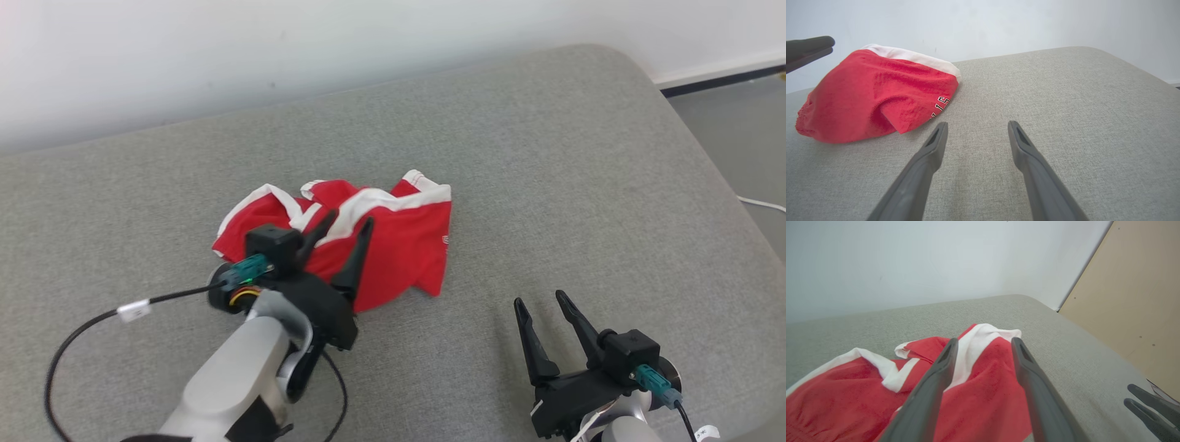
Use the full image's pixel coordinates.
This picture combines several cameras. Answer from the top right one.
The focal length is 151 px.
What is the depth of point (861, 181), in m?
0.157
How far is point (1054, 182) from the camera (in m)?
0.065
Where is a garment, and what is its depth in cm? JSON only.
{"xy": [878, 92], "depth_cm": 16.1}
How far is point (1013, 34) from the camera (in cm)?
52.5
